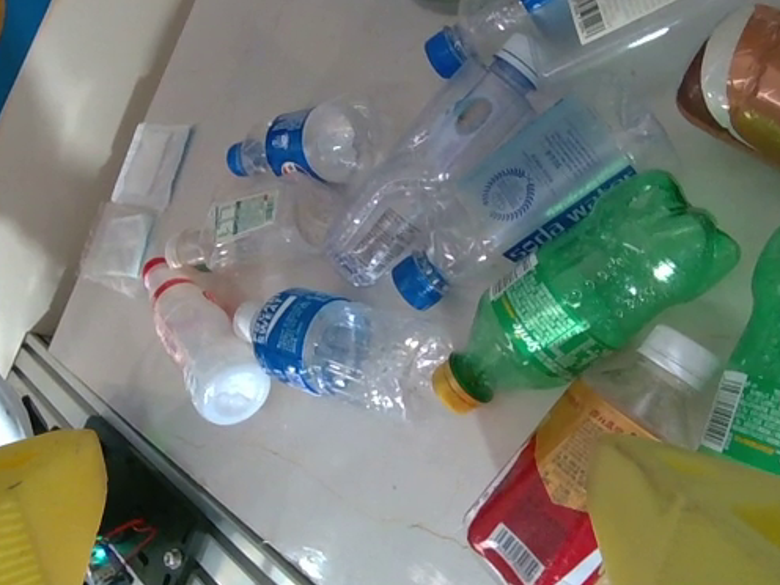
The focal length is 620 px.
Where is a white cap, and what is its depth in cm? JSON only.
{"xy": [667, 348], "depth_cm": 26.3}
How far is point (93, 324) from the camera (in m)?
0.654
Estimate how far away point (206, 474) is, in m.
0.474
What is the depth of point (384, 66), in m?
0.492
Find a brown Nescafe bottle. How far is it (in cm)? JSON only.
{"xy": [761, 85], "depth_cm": 25.5}
